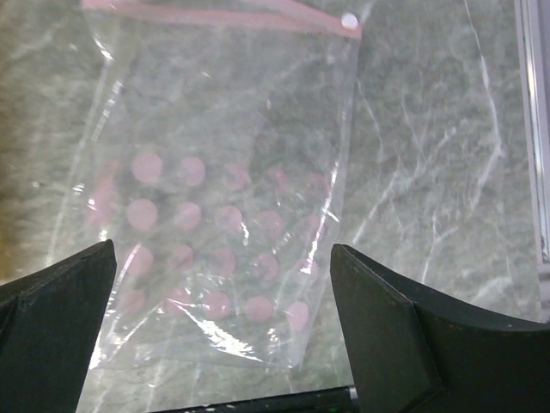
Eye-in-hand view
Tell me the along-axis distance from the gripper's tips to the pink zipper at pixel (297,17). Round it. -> 29 centimeters
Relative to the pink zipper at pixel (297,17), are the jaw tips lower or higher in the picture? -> lower
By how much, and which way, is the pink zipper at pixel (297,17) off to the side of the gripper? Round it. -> right 6 centimeters
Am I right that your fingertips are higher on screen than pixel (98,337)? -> yes
